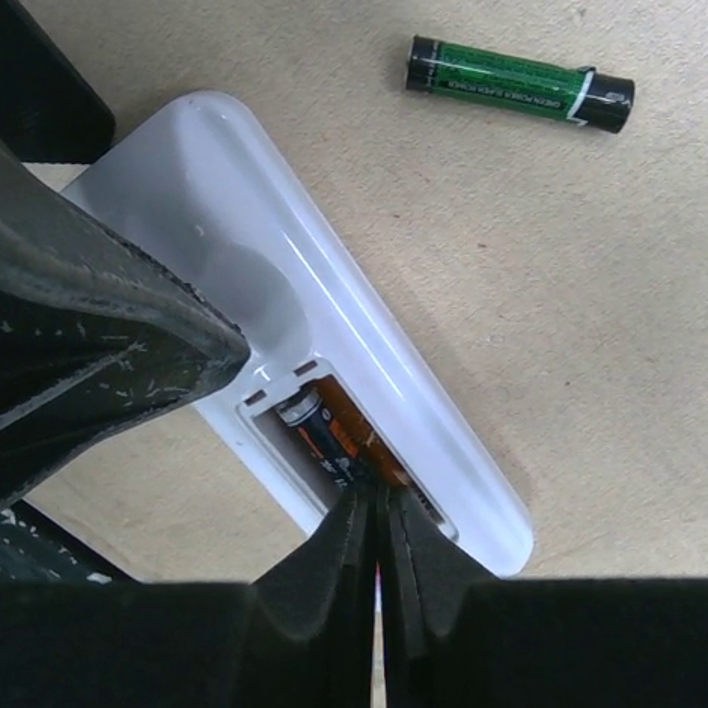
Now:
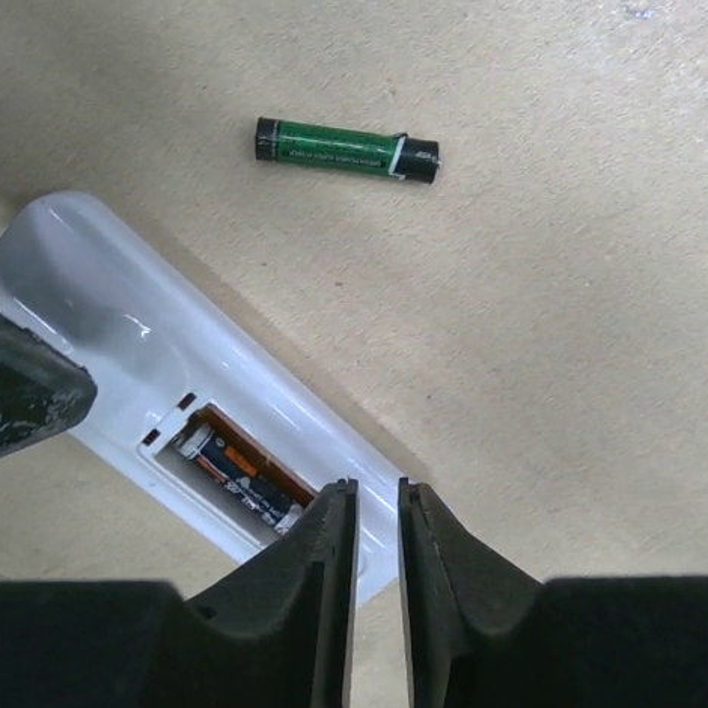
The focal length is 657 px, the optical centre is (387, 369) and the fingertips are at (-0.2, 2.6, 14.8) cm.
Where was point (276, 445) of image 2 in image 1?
[386, 425]
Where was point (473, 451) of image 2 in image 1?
[609, 447]
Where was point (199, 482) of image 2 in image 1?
[294, 453]
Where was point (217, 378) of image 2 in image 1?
[341, 343]
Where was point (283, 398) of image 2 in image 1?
[402, 372]
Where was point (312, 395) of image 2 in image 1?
[429, 371]
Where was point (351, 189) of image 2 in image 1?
[513, 132]
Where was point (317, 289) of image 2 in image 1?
[455, 250]
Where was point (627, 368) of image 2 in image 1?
out of view
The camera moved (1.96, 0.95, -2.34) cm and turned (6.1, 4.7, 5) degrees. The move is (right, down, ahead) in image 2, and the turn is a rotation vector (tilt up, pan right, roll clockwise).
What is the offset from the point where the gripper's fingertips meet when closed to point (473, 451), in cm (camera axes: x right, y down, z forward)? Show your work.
In image 1: (609, 447)
Lens distortion: small
Without the rotation = (609, 447) rotated by (-6.1, -4.7, -5) degrees = (563, 499)
Disparity in x = 563 - 473 = 90 px
Pixels from centre = 563 - 387 = 176 px
Depth = (focal length * move right - pixels from centre * move ahead) / disparity = (657 * 1.96 - 176 * (-2.34)) / 90 = (1287.72 - (-411.84)) / 90 = 1699.56 / 90 = 18.9 cm
Right of the camera = (x - centre x) * depth / focal length = (473 - 387) * 18.9 / 657 = 2.5 cm
Down from the camera = (y - centre y) * depth / focal length = (451 - 369) * 18.9 / 657 = 2.4 cm
From the fingertips = (right, down, depth) - fingertips = (2.5, 2.4, 18.9) - (-0.2, 2.6, 14.8) = (2.7, -0.2, 4.1) cm
Between the fingers? no
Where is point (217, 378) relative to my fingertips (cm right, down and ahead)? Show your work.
In image 1: (341, 343)
Lens distortion: small
Without the rotation = (341, 343) rotated by (-6.1, -4.7, -5) degrees = (287, 420)
Disparity in x = 287 - 217 = 70 px
Pixels from centre = 287 - 387 = -100 px
Depth = (focal length * move right - pixels from centre * move ahead) / disparity = (657 * 1.96 - (-100) * (-2.34)) / 70 = (1287.72 - 234) / 70 = 1053.72 / 70 = 15.1 cm
Right of the camera = (x - centre x) * depth / focal length = (217 - 387) * 15.1 / 657 = -3.9 cm
Down from the camera = (y - centre y) * depth / focal length = (378 - 369) * 15.1 / 657 = 0.2 cm
From the fingertips = (right, down, depth) - fingertips = (-3.9, 0.2, 15.1) - (-0.2, 2.6, 14.8) = (-3.7, -2.4, 0.3) cm
Between the fingers? no
